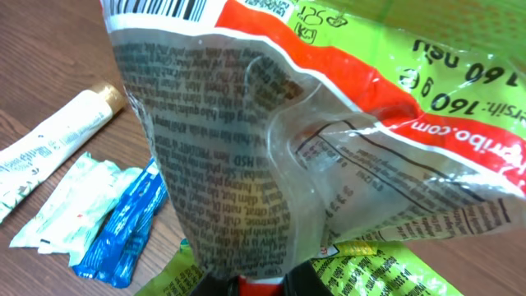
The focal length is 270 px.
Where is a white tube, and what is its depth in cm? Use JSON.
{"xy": [31, 159], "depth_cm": 31.7}
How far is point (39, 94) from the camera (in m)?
0.396
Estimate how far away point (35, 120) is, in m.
0.377
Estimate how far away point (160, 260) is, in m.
0.330
